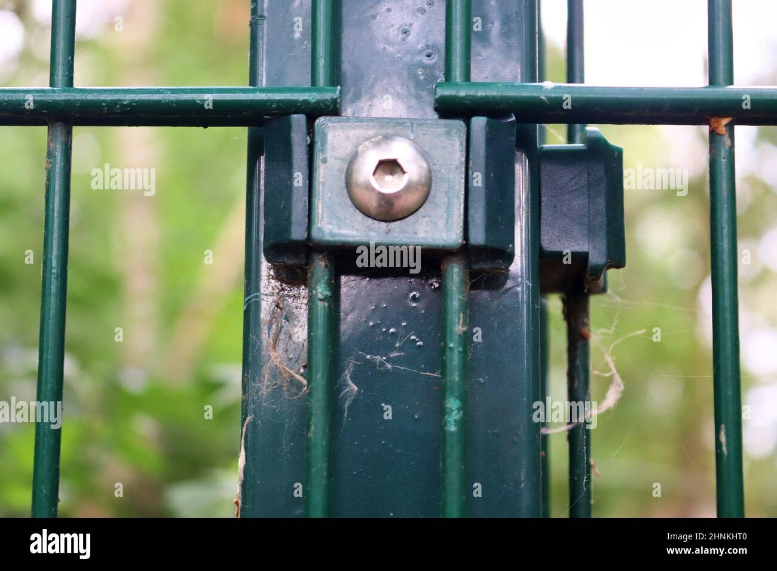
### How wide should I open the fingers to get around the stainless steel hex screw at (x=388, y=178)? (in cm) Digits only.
1.6

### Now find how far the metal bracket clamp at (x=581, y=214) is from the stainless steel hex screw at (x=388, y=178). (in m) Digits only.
0.044

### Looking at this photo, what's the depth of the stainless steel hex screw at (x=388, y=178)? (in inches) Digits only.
8.4

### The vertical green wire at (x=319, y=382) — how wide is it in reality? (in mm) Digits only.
4

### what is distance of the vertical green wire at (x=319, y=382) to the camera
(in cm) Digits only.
21.4

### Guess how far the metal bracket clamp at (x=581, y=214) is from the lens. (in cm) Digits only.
23.1

